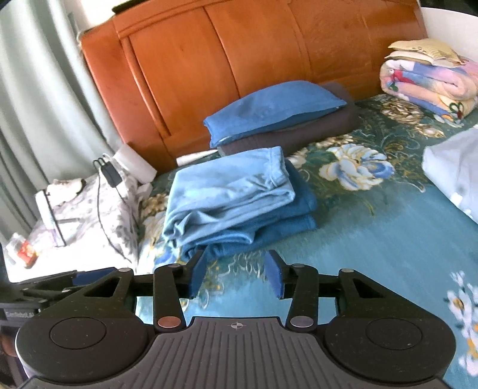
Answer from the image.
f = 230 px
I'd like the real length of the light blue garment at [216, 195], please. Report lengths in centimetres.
I'd guess 22.6 centimetres.
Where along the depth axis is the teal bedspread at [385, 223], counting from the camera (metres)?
It's about 0.351 metres away.
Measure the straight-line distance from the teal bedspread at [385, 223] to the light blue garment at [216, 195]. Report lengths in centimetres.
About 31.7 centimetres.
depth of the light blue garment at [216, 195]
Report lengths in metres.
The depth is 0.377 metres.
